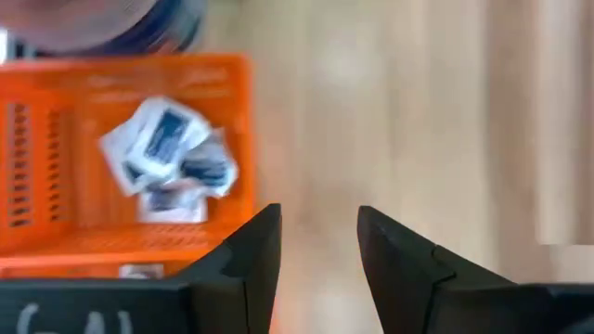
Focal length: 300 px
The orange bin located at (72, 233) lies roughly 18.4 centimeters from the fingertips.
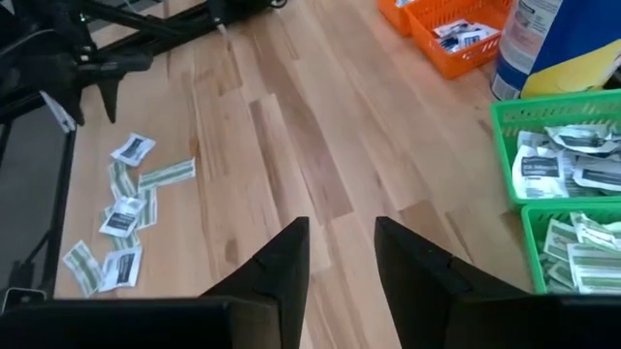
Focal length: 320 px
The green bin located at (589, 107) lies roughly 33.9 centimeters from the fingertips.
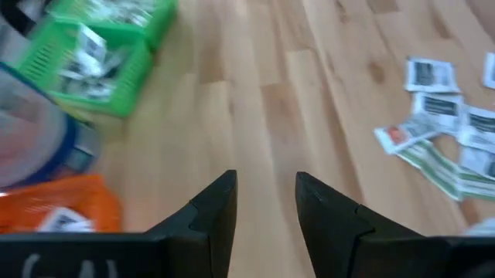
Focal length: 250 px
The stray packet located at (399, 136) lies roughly 23.9 centimeters from the fingertips.
